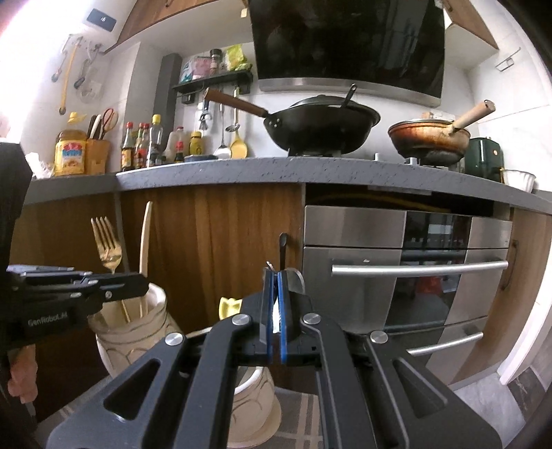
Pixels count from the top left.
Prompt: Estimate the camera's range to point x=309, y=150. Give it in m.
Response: Around 0.602 m.

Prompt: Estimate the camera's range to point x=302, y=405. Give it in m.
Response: Around 0.186 m.

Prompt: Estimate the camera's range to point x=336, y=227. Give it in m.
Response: Around 0.378 m.

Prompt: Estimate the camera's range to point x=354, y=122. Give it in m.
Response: Around 0.505 m.

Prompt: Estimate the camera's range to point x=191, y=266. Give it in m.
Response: Around 0.447 m.

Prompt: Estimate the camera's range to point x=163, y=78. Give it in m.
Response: Around 0.826 m.

